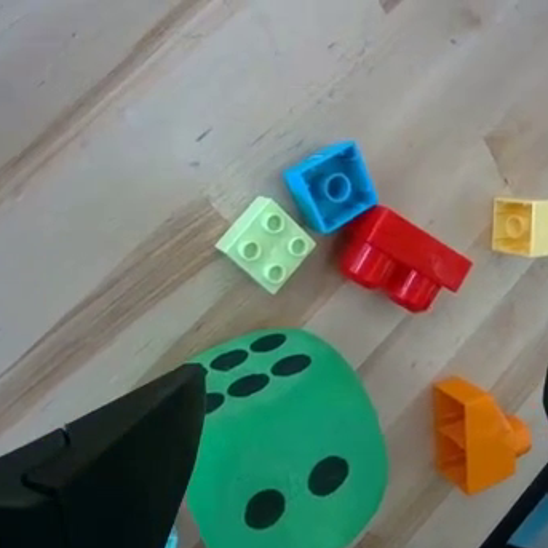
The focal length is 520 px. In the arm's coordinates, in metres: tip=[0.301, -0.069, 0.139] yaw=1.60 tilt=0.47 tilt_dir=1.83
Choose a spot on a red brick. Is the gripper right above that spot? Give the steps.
Red brick: at (405, 259)
Spot straight below the gripper: (209, 262)
Offset right in the image ≈ 0.088 m
Offset up in the image ≈ -0.001 m
Image right, in the arm's axes = (cos(yaw), sin(yaw)) = (cos(1.60), sin(1.60)) = (-0.029, 1.000)
Image up, in the arm's axes = (-sin(yaw), cos(yaw)) = (-1.000, -0.029)
Move = offset right · image right + offset up · image up = 0.088 · (-0.029, 1.000) + (-0.001) · (-1.000, -0.029) = (-0.002, 0.088) m
New position = tip + move = (0.301, -0.069) + (-0.002, 0.088) = (0.299, 0.019) m
Length of the move = √((-0.002)² + 0.088²) = 0.088 m
Lined up (within 0.02 m)? 0.088 ≥ 0.02, so no
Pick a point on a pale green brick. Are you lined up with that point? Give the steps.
Pale green brick: at (267, 242)
Spot straight below the gripper: (209, 262)
Offset right in the image ≈ 0.022 m
Offset up in the image ≈ 0.010 m
Image right, in the arm's axes = (cos(yaw), sin(yaw)) = (cos(1.60), sin(1.60)) = (-0.029, 1.000)
Image up, in the arm's axes = (-sin(yaw), cos(yaw)) = (-1.000, -0.029)
Move = offset right · image right + offset up · image up = 0.022 · (-0.029, 1.000) + 0.010 · (-1.000, -0.029) = (-0.011, 0.022) m
New position = tip + move = (0.301, -0.069) + (-0.011, 0.022) = (0.290, -0.047) m
Length of the move = √((-0.011)² + 0.022²) = 0.025 m
Lined up (within 0.02 m)? 0.025 ≥ 0.02, so no
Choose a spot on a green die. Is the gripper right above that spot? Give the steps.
Green die: at (280, 448)
Spot straight below the gripper: (209, 262)
Offset right in the image ≈ 0.004 m
Offset up in the image ≈ -0.057 m
Image right, in the arm's axes = (cos(yaw), sin(yaw)) = (cos(1.60), sin(1.60)) = (-0.029, 1.000)
Image up, in the arm's axes = (-sin(yaw), cos(yaw)) = (-1.000, -0.029)
Move = offset right · image right + offset up · image up = 0.004 · (-0.029, 1.000) + (-0.057) · (-1.000, -0.029) = (0.057, 0.006) m
New position = tip + move = (0.301, -0.069) + (0.057, 0.006) = (0.358, -0.063) m
Length of the move = √(0.057² + 0.006²) = 0.057 m
Lined up (within 0.02 m)? 0.057 ≥ 0.02, so no
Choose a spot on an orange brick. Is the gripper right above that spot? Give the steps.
Orange brick: at (475, 433)
Spot straight below the gripper: (209, 262)
Offset right in the image ≈ 0.141 m
Offset up in the image ≈ -0.108 m
Image right, in the arm's axes = (cos(yaw), sin(yaw)) = (cos(1.60), sin(1.60)) = (-0.029, 1.000)
Image up, in the arm's axes = (-sin(yaw), cos(yaw)) = (-1.000, -0.029)
Move = offset right · image right + offset up · image up = 0.141 · (-0.029, 1.000) + (-0.108) · (-1.000, -0.029) = (0.104, 0.144) m
New position = tip + move = (0.301, -0.069) + (0.104, 0.144) = (0.405, 0.075) m
Length of the move = √(0.104² + 0.144²) = 0.178 m
Lined up (within 0.02 m)? 0.178 ≥ 0.02, so no
